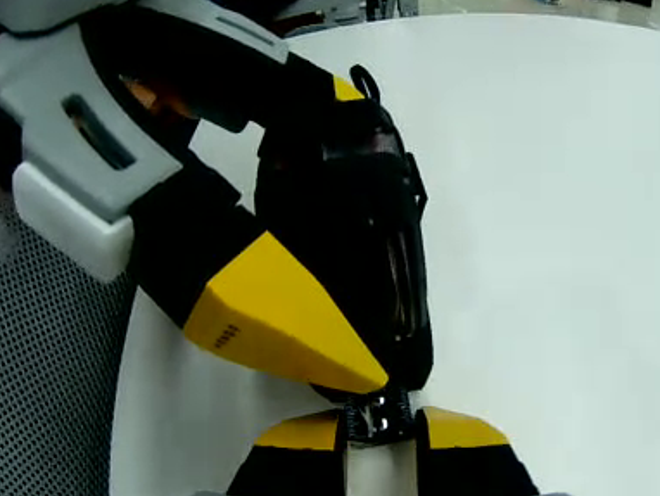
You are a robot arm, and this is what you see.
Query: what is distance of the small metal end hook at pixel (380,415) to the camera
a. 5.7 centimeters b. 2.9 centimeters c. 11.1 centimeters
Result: c
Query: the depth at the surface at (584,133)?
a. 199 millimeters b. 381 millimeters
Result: a
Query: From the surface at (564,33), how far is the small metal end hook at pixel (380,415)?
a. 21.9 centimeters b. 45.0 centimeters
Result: b
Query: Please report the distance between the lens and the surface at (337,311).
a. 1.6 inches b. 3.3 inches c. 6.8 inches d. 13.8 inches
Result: b
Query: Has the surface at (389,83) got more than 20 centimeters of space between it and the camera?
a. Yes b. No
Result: a
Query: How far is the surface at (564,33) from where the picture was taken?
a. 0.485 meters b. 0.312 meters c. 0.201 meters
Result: b
